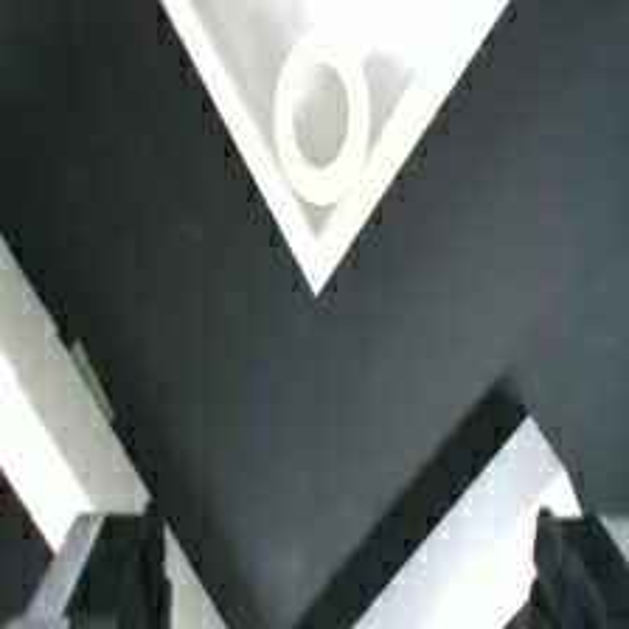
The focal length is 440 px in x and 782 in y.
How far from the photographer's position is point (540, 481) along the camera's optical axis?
185 mm

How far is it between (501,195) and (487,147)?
13mm

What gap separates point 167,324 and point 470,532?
5.56 inches

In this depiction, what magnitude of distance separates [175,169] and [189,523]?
92 millimetres

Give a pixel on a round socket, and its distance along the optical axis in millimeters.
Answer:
(318, 113), 178 millimeters

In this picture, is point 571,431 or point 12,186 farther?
point 571,431

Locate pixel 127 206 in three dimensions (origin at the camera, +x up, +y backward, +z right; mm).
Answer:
(24, -182, -78)

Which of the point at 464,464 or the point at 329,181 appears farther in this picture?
the point at 464,464

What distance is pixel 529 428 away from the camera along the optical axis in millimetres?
201

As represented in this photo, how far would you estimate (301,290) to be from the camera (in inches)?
7.53

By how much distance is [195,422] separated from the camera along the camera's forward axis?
200 mm

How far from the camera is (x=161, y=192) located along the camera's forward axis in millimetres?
182

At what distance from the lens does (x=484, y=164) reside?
18.5 centimetres

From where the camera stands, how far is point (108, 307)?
0.189 meters

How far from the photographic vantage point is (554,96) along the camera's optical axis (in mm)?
182

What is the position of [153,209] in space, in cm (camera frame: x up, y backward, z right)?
(2.3, -18.3, -6.8)

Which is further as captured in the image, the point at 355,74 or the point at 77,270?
the point at 77,270
